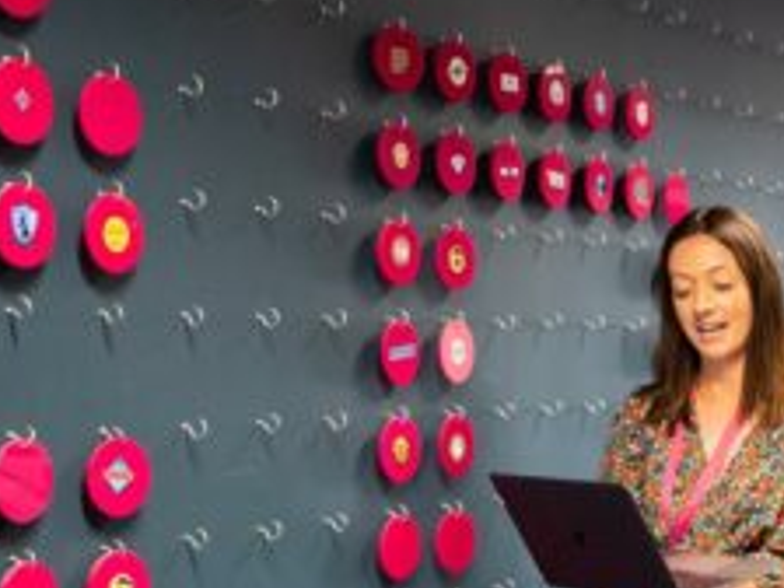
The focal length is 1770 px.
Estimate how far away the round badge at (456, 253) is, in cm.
272.3
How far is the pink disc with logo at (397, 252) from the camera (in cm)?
259.0
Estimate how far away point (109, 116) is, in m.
2.105
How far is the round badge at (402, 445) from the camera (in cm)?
262.3
